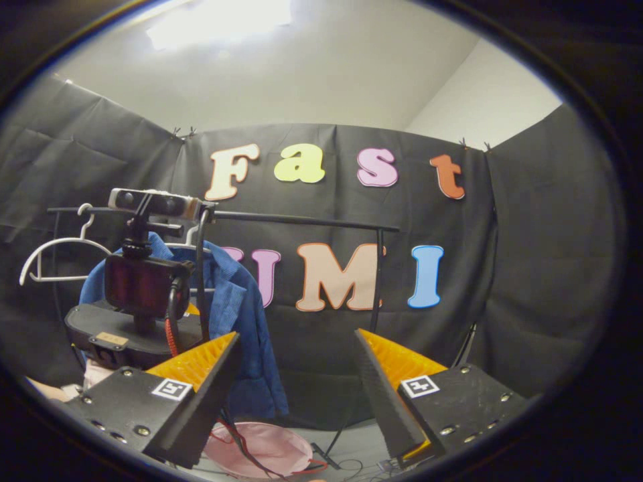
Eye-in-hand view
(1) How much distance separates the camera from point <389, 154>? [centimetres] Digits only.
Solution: 95.4
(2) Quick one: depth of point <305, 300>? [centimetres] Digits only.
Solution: 81.8
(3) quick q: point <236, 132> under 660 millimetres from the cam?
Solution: No
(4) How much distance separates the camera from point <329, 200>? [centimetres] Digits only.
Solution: 90.2
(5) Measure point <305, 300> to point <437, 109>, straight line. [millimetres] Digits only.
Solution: 2489
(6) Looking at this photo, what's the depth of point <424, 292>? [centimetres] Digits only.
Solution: 79.9
